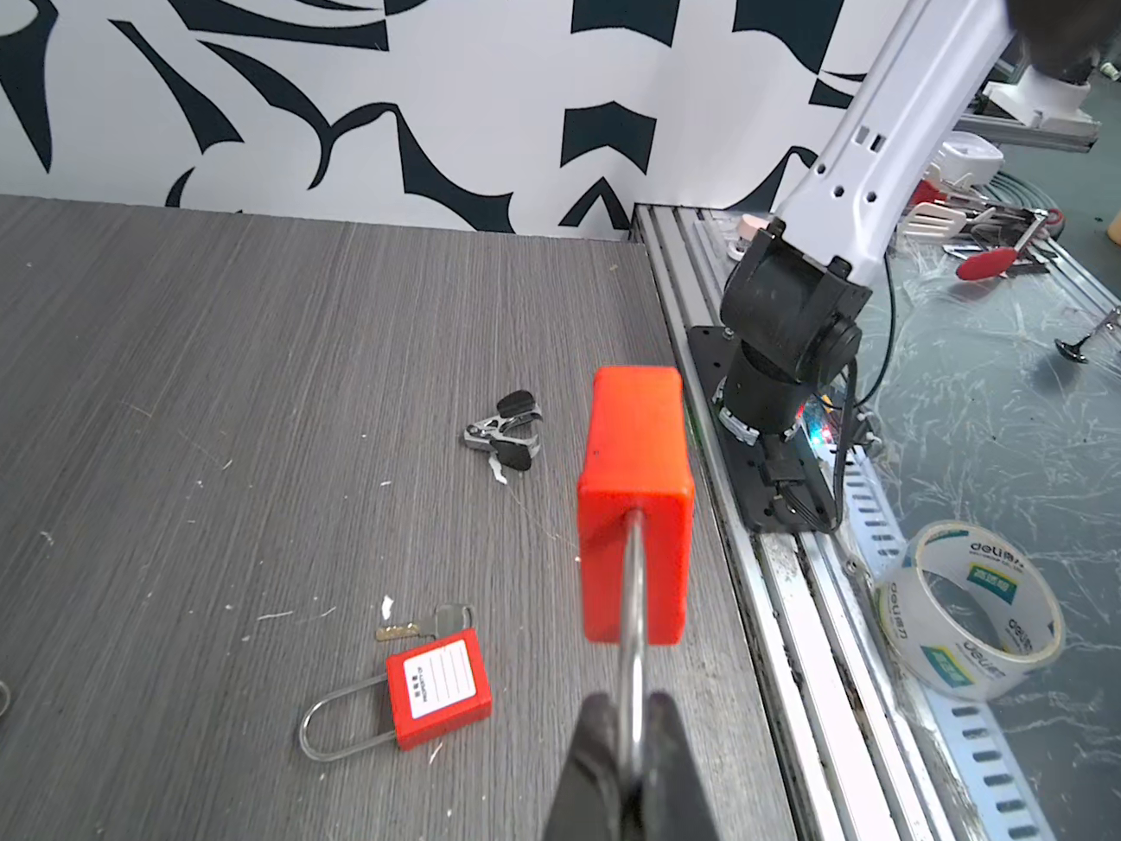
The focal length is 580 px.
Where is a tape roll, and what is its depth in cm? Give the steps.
Location: (957, 551)
Edge pixels: (903, 663), (1028, 563)
Apparent size = √((1028 - 903)² + (663 - 563)²) = 160 px
Actual size ≈ 9.9 cm
Depth = focal length · actual size / apparent size = 580 · 9.9 / 160 = 35.9 cm
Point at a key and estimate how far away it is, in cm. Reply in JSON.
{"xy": [455, 615], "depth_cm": 33.1}
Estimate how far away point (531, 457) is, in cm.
40.0
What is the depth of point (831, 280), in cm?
34.4
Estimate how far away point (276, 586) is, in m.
0.326
